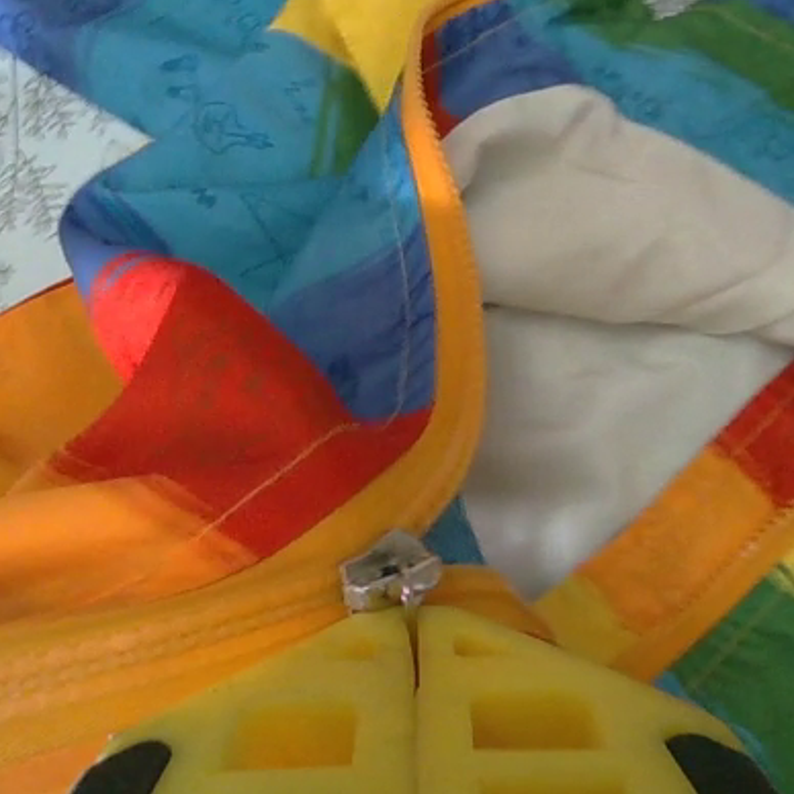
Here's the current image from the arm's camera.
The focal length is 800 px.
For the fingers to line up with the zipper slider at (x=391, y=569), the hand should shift 3 millimetres left.
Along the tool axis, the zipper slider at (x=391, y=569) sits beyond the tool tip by 8 millimetres.
